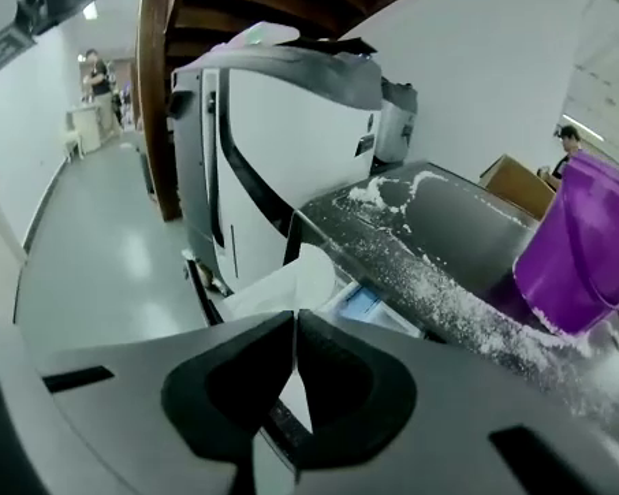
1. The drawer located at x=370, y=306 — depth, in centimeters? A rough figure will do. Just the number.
23
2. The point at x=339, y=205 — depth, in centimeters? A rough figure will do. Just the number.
27
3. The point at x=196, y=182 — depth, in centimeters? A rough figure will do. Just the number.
61
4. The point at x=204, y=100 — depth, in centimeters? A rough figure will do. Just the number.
42
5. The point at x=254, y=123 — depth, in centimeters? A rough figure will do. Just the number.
40
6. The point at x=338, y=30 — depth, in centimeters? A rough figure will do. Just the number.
108
